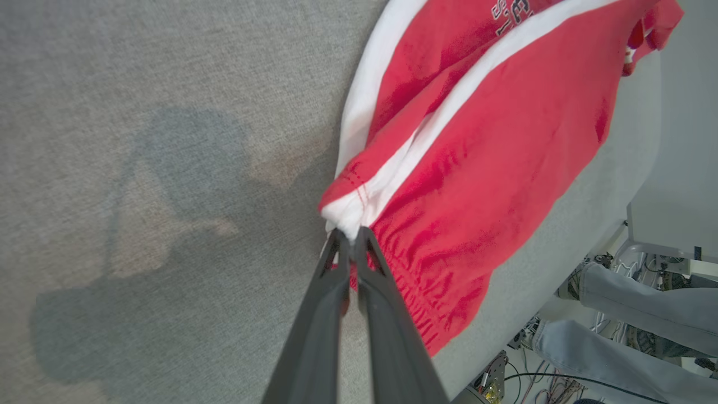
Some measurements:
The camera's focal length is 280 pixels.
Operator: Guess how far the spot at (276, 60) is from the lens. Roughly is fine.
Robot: 15 cm
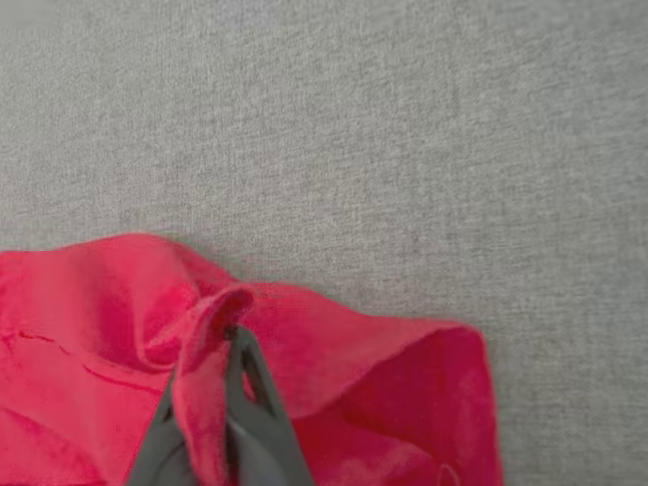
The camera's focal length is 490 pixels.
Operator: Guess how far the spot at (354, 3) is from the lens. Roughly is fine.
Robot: 18 cm
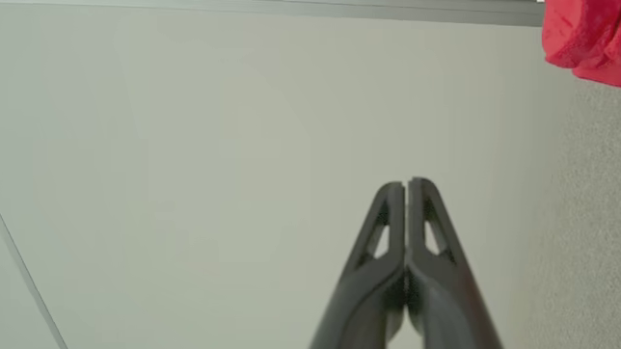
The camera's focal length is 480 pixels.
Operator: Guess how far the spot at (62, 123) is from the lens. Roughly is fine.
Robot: 79 cm
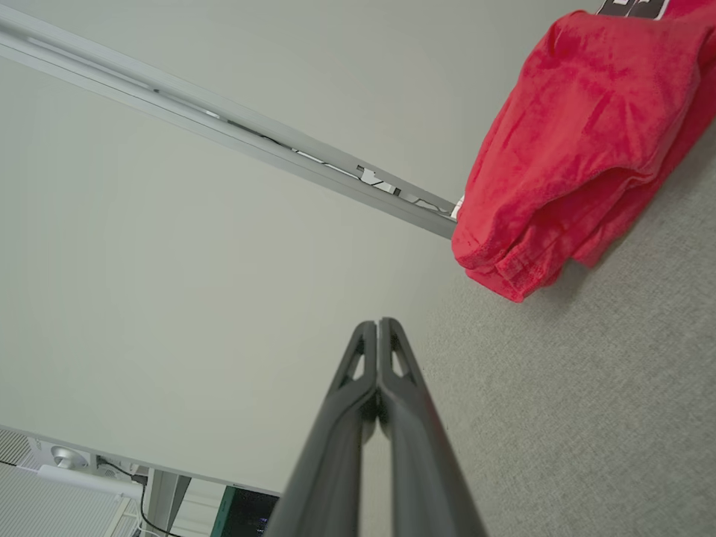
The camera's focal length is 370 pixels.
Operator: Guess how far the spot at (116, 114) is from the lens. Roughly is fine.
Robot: 59 cm
